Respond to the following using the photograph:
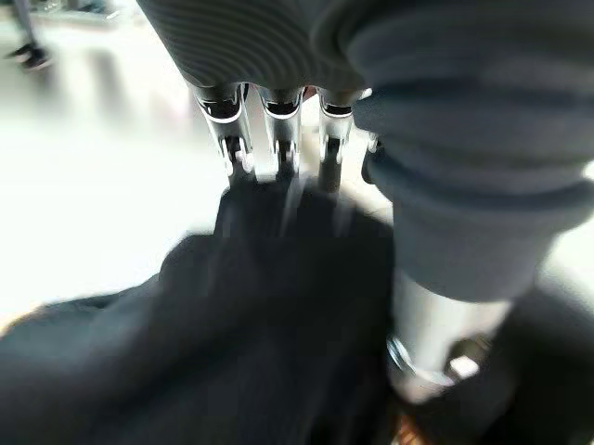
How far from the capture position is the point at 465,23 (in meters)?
0.04

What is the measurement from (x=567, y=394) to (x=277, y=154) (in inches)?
5.09

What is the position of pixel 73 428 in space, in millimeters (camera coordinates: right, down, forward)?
(-75, 62, 92)

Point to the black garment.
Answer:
[233,334]

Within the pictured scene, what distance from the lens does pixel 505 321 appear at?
6.7 cm

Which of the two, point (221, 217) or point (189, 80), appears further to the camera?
point (221, 217)

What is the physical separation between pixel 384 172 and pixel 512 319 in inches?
1.83

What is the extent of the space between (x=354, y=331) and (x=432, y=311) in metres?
0.03

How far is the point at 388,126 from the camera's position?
0.06 meters

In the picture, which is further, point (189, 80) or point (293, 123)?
point (293, 123)

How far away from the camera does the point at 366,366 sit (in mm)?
87

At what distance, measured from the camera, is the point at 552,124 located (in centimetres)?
4.4

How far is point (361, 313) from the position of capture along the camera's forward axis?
0.10 meters

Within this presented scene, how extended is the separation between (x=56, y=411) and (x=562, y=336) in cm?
15.1

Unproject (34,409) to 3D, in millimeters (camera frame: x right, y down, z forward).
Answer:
(-93, 59, 98)

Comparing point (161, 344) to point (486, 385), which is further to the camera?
point (161, 344)

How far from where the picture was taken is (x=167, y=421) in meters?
0.09

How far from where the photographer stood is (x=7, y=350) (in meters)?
0.12
